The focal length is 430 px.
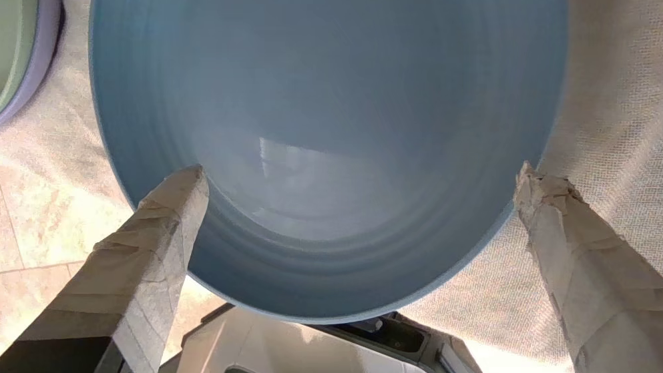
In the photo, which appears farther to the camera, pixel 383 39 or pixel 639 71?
pixel 383 39

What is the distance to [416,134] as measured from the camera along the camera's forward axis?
0.530ft

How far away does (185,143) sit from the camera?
0.689 feet

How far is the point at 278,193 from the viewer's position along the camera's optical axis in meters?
0.19

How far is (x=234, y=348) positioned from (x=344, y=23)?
1.563ft

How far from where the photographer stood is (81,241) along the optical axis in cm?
101.8

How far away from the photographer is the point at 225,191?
20.4 cm

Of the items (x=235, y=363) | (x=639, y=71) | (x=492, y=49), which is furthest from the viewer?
(x=235, y=363)

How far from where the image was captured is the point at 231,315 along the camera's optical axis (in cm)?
53.6

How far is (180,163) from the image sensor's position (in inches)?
8.17

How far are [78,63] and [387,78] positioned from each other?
17.2 centimetres

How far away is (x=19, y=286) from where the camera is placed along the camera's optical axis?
1.16m

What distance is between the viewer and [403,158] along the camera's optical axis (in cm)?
16.5

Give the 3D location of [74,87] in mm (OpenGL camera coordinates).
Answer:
(-142, 55, -236)

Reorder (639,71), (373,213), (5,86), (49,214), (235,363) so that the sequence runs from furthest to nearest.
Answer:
1. (49,214)
2. (235,363)
3. (5,86)
4. (373,213)
5. (639,71)

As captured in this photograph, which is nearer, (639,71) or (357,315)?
(639,71)

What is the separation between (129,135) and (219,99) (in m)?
0.05

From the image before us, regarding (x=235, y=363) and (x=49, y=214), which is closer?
(x=235, y=363)

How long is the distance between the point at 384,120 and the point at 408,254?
5.2 centimetres

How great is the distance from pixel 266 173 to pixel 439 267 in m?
0.09

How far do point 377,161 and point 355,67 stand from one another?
0.123 feet

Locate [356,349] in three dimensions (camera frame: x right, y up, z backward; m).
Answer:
(0.027, -0.180, -0.466)

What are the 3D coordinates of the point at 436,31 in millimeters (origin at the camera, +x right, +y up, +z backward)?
(37, 55, -154)
